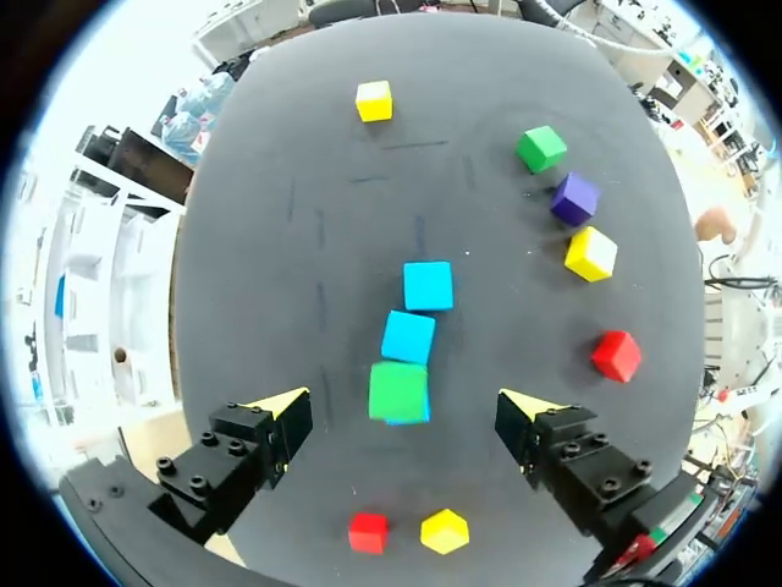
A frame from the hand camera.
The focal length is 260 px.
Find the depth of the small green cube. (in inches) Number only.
5.1
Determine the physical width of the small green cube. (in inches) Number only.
1.2
